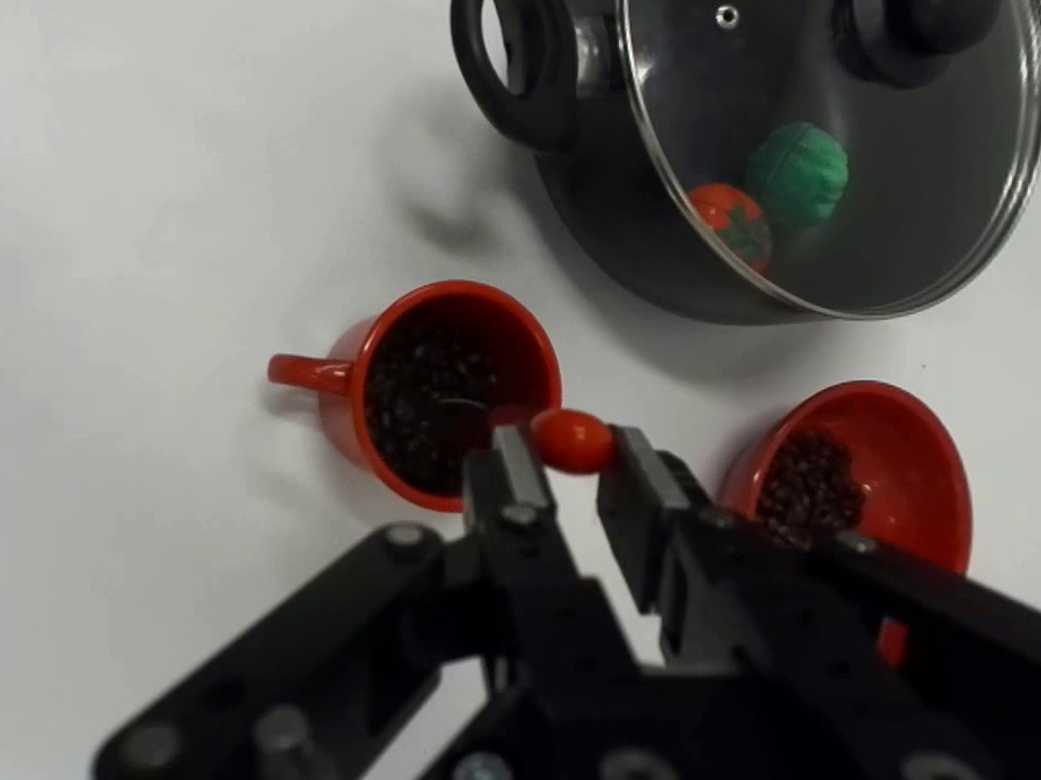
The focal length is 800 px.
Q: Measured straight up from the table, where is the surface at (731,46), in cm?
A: Approximately 11.9 centimeters
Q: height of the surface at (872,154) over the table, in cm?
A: Approximately 3.3 centimeters
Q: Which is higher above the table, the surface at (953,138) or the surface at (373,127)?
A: The surface at (953,138)
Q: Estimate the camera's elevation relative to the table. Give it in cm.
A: Approximately 37.5 centimeters
